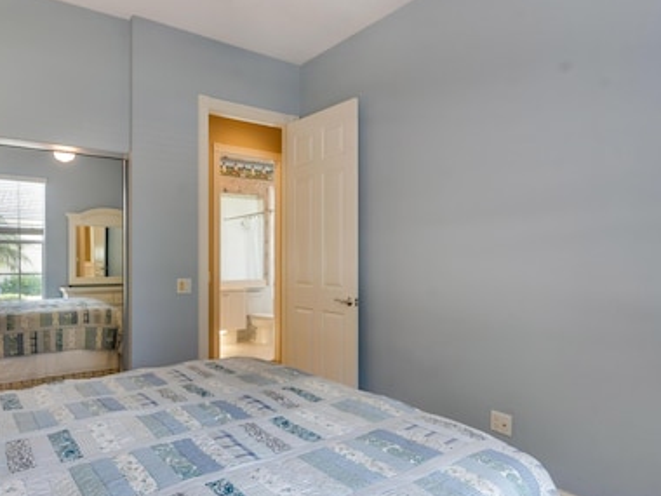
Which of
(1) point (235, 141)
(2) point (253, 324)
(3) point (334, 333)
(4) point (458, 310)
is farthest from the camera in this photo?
(2) point (253, 324)

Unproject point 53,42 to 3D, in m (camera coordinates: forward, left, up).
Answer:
(2.60, 1.75, 1.29)

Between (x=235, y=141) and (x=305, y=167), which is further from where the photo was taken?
(x=235, y=141)

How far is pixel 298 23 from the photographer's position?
3133mm

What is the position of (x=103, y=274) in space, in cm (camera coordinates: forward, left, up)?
(279, 154, -18)

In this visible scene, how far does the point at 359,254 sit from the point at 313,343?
76cm

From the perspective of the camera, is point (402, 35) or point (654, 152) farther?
point (402, 35)

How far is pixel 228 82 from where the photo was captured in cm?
336

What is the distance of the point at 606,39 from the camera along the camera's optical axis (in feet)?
7.27

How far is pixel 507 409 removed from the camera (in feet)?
8.05

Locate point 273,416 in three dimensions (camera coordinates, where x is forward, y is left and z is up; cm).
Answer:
(140, 19, -55)

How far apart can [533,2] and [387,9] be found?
3.04 ft

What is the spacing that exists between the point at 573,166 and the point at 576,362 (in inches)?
35.6

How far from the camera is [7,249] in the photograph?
95.1 inches

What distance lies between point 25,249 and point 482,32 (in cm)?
292

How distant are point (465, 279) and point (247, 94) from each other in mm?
2115

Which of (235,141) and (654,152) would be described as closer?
(654,152)

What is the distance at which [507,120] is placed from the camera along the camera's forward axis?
2521 millimetres

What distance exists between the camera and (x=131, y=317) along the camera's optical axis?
9.19 ft

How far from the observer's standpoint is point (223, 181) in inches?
220

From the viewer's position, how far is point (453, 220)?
2726 mm

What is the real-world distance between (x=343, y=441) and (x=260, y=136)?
12.1 feet

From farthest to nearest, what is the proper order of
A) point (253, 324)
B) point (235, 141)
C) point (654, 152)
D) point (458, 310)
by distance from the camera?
point (253, 324) > point (235, 141) > point (458, 310) > point (654, 152)
